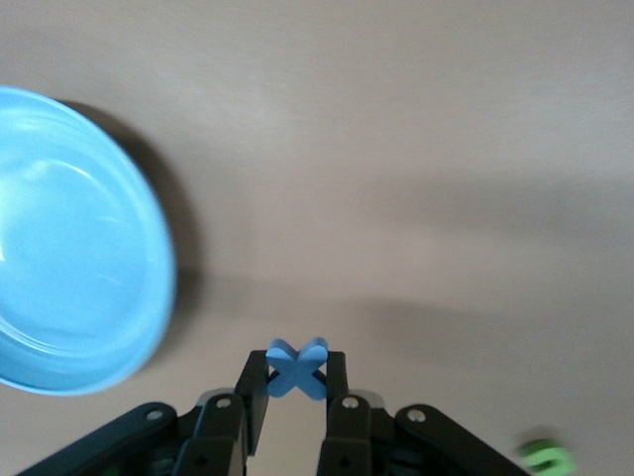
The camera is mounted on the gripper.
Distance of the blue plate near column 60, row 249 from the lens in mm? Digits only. 258
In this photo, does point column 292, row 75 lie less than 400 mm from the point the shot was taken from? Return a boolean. True
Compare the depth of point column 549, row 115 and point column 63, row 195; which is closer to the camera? point column 549, row 115
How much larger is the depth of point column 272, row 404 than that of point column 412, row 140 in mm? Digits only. 53
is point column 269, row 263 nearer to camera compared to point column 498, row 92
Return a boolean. False
